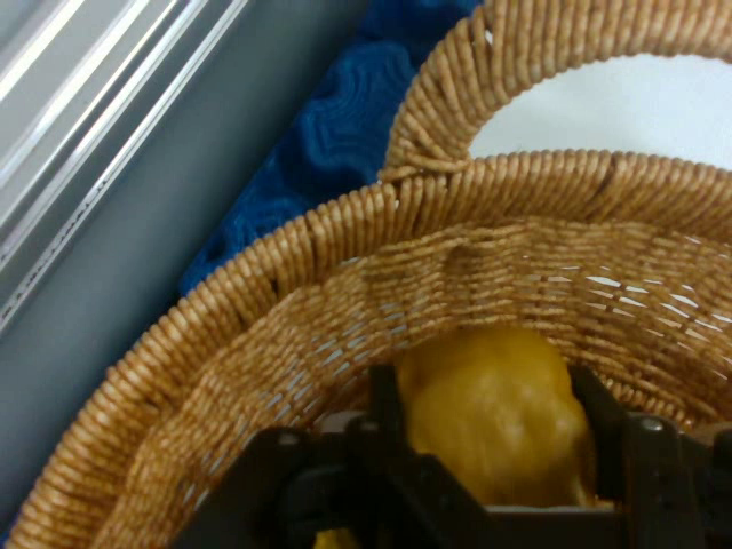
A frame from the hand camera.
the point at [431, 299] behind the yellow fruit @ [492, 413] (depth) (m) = 0.05
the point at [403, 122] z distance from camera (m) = 0.16
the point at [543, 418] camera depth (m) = 0.16
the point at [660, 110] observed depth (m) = 0.27
